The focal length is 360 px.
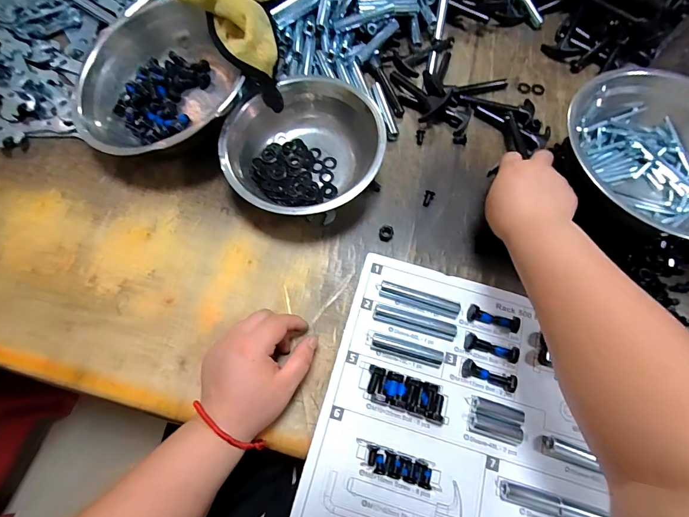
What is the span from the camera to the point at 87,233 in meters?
0.417

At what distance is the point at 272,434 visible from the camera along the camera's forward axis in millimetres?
348

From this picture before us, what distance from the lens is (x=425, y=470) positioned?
336 mm

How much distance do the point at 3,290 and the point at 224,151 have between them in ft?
0.934

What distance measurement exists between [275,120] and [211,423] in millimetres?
343

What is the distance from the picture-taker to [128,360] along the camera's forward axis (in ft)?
1.196

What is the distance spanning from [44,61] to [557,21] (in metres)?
0.769

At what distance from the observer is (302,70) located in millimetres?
487

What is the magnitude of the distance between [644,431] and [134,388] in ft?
1.359

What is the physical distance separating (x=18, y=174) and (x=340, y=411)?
1.614 ft

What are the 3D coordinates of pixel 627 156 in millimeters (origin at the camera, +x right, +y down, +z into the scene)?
(340, -123, 429)

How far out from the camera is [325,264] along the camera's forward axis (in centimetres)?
41.4

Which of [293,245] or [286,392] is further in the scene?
[293,245]

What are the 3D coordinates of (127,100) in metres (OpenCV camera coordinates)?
(-0.284, -0.206, 0.460)

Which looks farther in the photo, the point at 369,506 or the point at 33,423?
the point at 33,423

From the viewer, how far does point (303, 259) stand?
1.362ft

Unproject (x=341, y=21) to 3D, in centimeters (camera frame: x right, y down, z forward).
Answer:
(-0.5, -35.0, 52.1)

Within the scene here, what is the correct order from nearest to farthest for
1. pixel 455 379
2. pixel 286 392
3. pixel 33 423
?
1. pixel 286 392
2. pixel 455 379
3. pixel 33 423

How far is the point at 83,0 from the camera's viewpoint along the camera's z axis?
20.93 inches

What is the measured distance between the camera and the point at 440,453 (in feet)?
1.137

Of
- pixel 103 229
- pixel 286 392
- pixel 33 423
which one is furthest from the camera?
pixel 33 423

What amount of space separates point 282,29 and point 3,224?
0.438 m

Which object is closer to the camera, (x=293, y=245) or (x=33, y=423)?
(x=293, y=245)
